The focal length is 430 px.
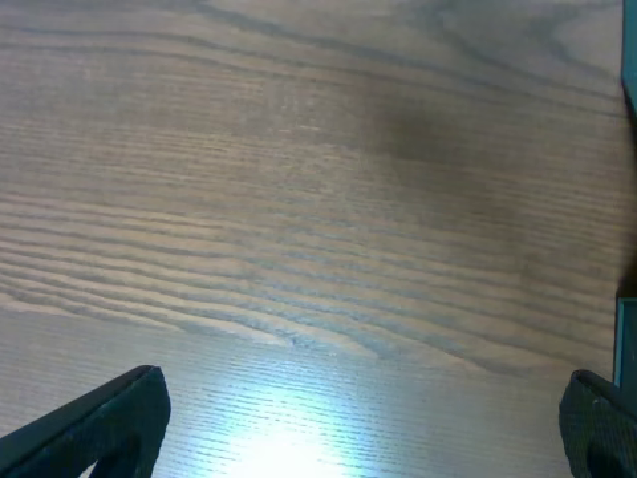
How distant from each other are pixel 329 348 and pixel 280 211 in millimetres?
102

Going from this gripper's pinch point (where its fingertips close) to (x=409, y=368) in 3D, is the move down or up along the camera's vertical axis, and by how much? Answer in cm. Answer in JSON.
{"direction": "down", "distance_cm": 5.5}

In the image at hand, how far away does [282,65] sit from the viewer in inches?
12.76

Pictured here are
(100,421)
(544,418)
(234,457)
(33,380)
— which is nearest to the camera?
(100,421)

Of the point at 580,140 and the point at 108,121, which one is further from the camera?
the point at 108,121

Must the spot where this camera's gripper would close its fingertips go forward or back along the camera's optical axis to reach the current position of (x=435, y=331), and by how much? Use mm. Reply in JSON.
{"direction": "forward", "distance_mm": 195}

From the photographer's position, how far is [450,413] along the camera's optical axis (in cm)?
28.3

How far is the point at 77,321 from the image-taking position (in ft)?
1.053

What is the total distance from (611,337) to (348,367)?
18.1 centimetres

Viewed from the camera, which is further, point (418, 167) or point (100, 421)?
point (418, 167)

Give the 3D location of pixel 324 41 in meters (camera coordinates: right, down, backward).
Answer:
(0.005, -0.147, -0.322)

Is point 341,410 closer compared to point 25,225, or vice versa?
point 341,410

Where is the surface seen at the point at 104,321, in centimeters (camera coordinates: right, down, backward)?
(-15.0, 5.8, -31.9)

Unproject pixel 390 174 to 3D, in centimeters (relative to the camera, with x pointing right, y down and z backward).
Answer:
(5.2, -4.6, -30.5)

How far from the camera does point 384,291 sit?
0.297m

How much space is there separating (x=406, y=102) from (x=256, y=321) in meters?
0.190

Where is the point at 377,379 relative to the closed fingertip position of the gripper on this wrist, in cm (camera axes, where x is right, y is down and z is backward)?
(3.2, 6.2, -19.6)

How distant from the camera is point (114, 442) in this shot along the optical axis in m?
0.081

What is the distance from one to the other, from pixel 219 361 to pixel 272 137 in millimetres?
163

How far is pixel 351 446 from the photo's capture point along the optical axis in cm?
28.9

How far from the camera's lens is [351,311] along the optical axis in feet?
0.979

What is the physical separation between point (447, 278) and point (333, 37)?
7.72 inches

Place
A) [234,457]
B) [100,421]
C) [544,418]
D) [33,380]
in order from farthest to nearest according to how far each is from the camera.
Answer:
[33,380] > [234,457] > [544,418] > [100,421]

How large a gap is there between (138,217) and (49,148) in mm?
88

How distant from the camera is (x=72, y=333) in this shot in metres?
0.320

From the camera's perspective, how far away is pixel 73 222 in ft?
1.081

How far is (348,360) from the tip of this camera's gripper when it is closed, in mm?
206
